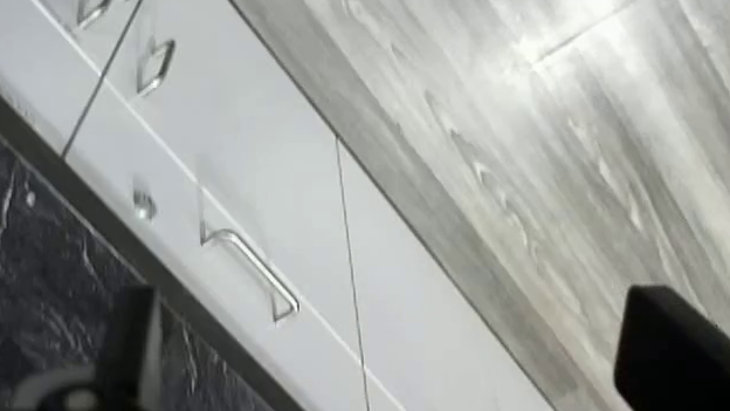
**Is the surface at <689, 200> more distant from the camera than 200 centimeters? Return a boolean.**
False

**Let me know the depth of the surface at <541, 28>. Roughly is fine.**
126 centimeters.

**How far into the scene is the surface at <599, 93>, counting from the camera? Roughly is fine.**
132 centimeters.

